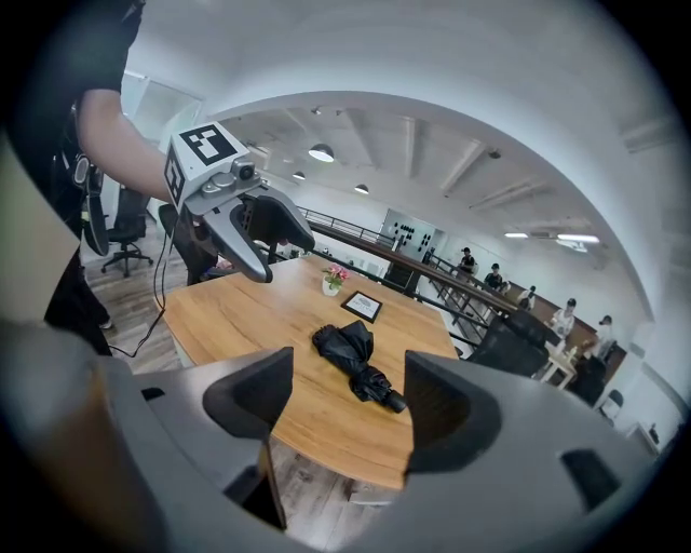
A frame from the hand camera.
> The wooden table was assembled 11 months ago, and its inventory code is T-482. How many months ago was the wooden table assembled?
The wooden table was assembled 11 months ago.
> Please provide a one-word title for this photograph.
Workspace
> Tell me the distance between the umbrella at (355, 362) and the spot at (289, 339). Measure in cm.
19.2 centimetres.
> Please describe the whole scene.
A wooden table holds a folded black umbrella, a dark-framed item and a small white pot of pink flowers, with gripper jaws in the foreground. At the left, a person's arm extends beside another gripper bearing black-and-white square markers. Beyond the table are a railing, several people and a white-walled interior with ceiling lights.
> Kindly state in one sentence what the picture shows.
The picture shows a wide, fisheye view from a gripper facing a wooden table with several objects on it, in a large indoor space with people in the background.
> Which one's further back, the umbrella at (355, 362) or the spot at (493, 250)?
The spot at (493, 250).
